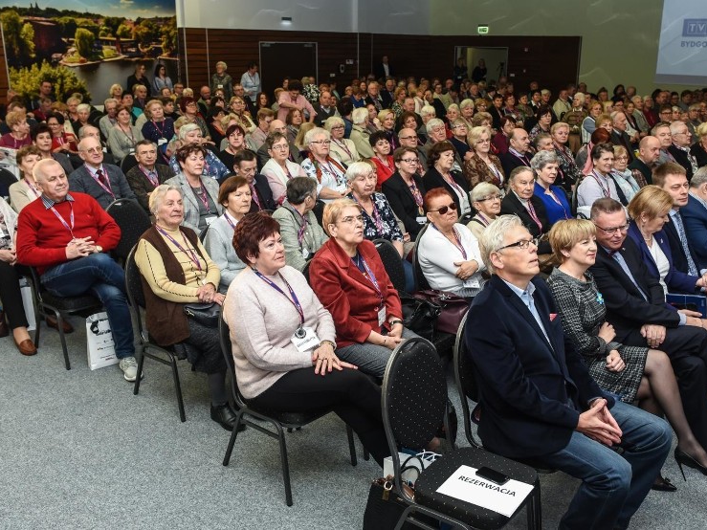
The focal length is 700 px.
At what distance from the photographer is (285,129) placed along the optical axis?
746 centimetres

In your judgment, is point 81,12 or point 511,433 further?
point 81,12

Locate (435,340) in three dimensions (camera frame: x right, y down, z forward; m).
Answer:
(0.44, 0.40, 3.70)

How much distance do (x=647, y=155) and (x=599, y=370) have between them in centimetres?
382

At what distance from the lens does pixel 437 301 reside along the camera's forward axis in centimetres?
376

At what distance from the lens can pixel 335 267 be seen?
3.28 m

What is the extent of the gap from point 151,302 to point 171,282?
0.48 feet

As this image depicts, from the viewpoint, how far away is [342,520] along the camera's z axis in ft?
9.33

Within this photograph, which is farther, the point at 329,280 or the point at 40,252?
the point at 40,252

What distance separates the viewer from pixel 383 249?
3.91 meters

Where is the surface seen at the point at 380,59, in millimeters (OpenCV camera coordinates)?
(665, -5079, 17206)

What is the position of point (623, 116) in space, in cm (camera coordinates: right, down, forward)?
(342, -188, 871)

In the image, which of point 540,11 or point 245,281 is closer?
point 245,281

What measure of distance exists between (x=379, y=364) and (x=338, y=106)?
8.47 metres

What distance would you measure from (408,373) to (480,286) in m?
1.59

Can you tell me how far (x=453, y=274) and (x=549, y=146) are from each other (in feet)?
10.4

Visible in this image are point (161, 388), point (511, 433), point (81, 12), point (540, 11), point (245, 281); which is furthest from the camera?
point (540, 11)

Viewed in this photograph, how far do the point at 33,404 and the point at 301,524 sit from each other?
1.85 metres

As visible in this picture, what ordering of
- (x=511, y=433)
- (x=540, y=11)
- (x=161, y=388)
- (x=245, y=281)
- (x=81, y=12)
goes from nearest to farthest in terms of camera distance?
(x=511, y=433) → (x=245, y=281) → (x=161, y=388) → (x=81, y=12) → (x=540, y=11)

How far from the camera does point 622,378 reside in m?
3.04

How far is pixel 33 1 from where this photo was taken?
11.7 meters

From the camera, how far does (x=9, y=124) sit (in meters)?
7.25

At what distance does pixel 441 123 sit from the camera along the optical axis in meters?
7.10
